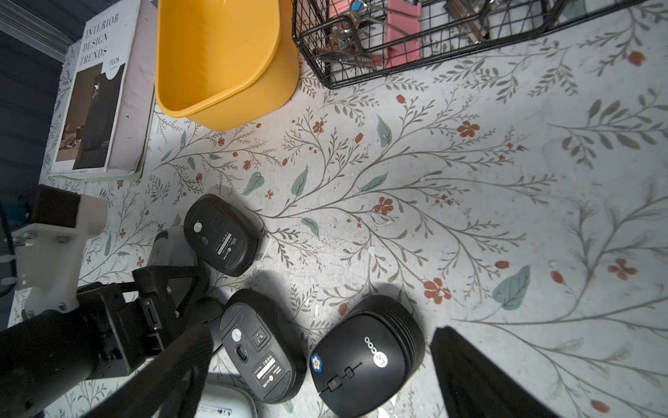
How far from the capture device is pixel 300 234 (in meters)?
0.243

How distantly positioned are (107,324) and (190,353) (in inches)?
5.65

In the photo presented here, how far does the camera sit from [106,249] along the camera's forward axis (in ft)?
1.191

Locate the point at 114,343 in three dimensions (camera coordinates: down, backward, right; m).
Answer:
(0.094, -0.170, -0.151)

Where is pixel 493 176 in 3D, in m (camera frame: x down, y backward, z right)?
(-0.021, -0.187, 0.136)

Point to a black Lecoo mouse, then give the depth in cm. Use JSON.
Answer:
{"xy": [364, 354], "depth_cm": 17.4}

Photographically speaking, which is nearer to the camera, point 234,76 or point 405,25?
point 405,25

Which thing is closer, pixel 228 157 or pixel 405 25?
pixel 405 25

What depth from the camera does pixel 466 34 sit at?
0.680 ft

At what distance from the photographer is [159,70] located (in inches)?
10.48

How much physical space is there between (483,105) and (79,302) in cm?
34.9

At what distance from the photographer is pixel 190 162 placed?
1.059 feet

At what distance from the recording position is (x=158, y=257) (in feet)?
0.867

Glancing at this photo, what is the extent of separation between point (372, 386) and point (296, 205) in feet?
0.523

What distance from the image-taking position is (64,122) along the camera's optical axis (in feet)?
1.296

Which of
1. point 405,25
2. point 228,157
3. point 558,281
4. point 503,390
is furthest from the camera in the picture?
point 228,157

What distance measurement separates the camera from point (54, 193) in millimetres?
172

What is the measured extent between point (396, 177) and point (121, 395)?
20.8 cm
